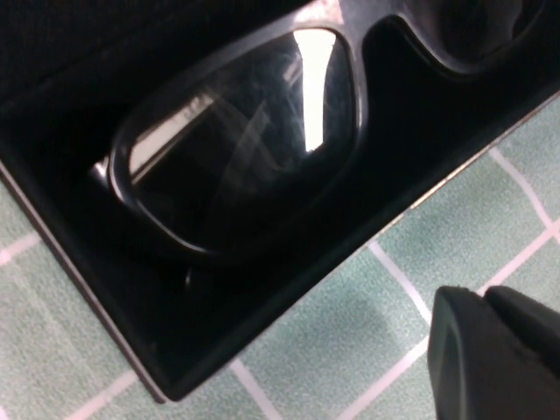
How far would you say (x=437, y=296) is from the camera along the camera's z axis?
0.371ft

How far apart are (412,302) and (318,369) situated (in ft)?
0.10

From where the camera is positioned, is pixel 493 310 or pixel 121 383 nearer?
pixel 493 310

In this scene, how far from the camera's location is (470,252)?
0.14 m

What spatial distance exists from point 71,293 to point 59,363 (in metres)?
0.02

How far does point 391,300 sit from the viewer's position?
0.14m

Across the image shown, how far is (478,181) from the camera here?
151mm

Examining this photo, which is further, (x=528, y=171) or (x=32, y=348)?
(x=528, y=171)

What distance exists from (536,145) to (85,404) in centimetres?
14.0

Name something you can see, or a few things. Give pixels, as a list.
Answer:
- case wall (263, 301)

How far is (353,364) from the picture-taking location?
0.13 meters

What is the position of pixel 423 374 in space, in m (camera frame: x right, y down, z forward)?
(0.037, 0.040, 0.135)

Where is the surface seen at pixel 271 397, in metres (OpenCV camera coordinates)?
(-0.001, 0.043, 0.127)

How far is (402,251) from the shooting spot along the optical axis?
142 millimetres

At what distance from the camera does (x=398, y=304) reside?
138 millimetres

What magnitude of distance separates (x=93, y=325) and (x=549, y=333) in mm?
96

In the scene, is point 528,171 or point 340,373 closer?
point 340,373

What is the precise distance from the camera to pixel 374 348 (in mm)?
134
